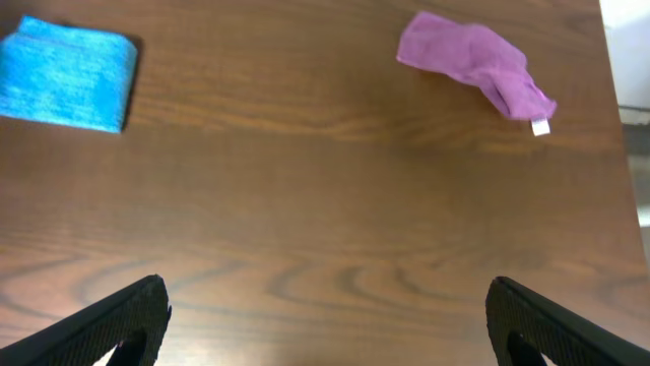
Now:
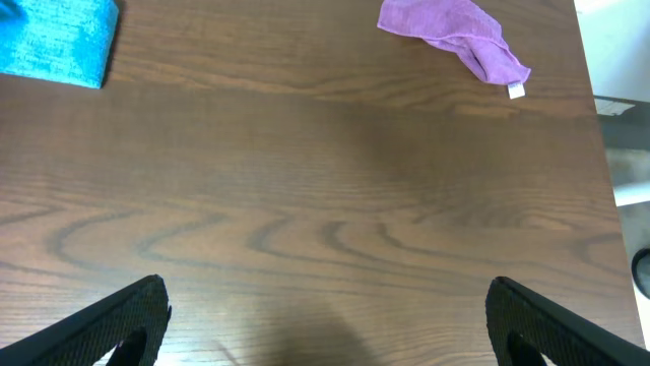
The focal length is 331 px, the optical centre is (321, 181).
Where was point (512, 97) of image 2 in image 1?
[536, 132]
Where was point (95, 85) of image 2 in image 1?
[116, 130]
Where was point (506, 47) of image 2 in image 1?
[530, 81]
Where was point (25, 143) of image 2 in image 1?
[50, 191]
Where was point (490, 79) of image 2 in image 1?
[513, 114]
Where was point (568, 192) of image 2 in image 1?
[592, 233]
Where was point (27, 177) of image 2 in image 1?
[52, 225]
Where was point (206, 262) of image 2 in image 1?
[226, 310]
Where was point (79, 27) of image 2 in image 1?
[99, 74]
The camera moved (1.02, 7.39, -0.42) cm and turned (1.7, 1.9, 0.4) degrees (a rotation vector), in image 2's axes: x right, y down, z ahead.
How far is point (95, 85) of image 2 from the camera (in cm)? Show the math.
Match in image 1: (116, 130)
Lens distortion: small
Without the rotation = (116, 130) rotated by (-1.7, -1.9, -0.4) degrees = (101, 141)
Shift in y = 141 - 85 = 56 px
Pixels from centre = 141 - 181 = -40 px
Depth = (focal length · move down - pixels from centre · move ahead) / shift = (331 · 7.39 - (-40) · (-0.42)) / 56 = (2446.09 - 16.8) / 56 = 2429.29 / 56 = 43.4 cm
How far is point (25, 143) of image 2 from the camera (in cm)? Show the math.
Match in image 1: (50, 191)
Lens distortion: small
Without the rotation = (50, 191) rotated by (-1.7, -1.9, -0.4) degrees = (31, 203)
Shift in y = 203 - 143 = 60 px
Pixels from centre = 203 - 181 = 22 px
Depth = (focal length · move down - pixels from centre · move ahead) / shift = (331 · 7.39 - 22 · (-0.42)) / 60 = (2446.09 - (-9.24)) / 60 = 2455.33 / 60 = 40.9 cm
